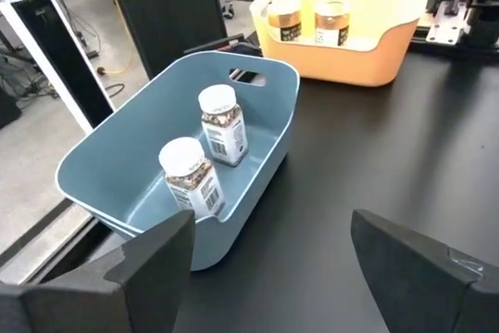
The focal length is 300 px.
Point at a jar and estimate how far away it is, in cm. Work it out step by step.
Pixel: (190, 171)
Edges: (170, 190), (212, 167)
Size in pixels = sqrt((212 - 170)^2 + (190 - 167)^2) = 48 px
Physical size: about 5.3 cm
Depth = focal length * physical size / size in pixels = 300 * 5.3 / 48 = 33.1 cm
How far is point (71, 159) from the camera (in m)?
0.317
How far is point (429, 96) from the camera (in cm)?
48.4
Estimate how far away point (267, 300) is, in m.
0.309
